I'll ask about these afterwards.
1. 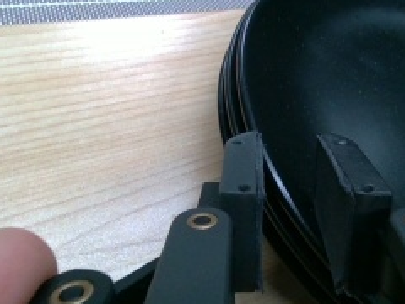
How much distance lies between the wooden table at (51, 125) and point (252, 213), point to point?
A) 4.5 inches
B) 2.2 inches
A)
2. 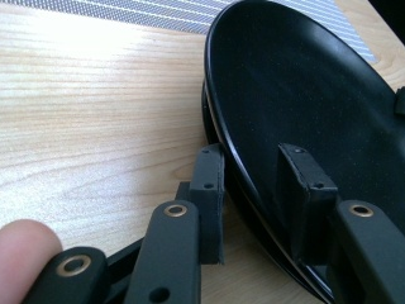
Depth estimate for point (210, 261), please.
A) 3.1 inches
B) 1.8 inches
A)
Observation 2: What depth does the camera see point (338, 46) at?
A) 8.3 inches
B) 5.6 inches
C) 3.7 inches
A)
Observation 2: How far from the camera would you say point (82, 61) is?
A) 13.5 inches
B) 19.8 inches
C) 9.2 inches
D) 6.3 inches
D)
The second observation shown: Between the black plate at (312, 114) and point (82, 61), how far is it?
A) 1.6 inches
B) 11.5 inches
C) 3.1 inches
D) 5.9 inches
D)
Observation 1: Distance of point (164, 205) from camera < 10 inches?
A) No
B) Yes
B)
